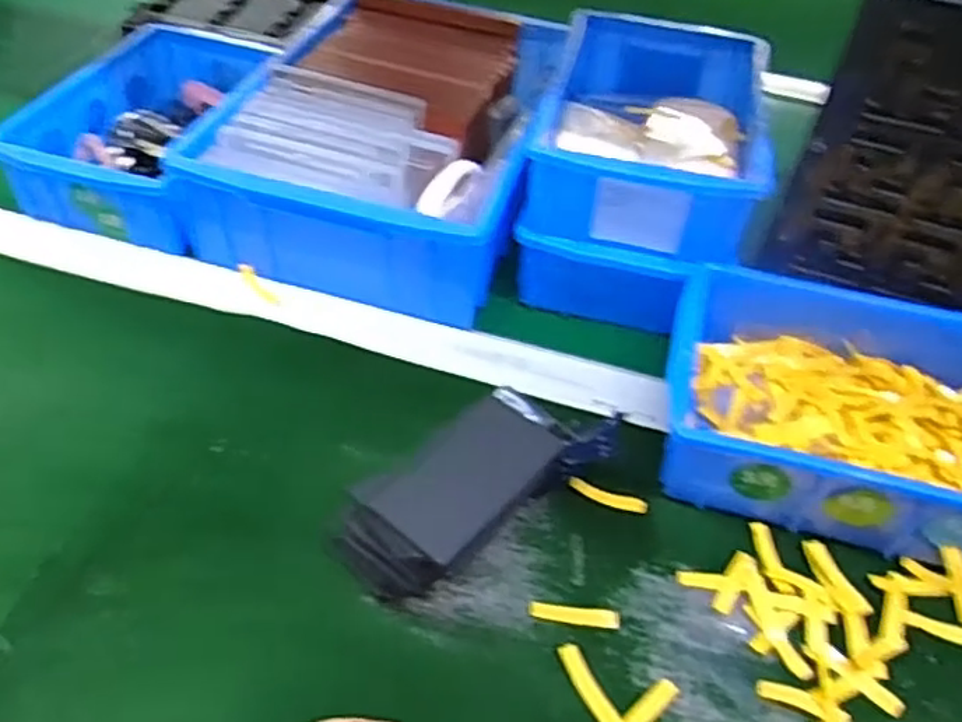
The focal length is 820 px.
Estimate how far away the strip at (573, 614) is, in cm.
38.0
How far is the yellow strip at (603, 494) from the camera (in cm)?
42.6
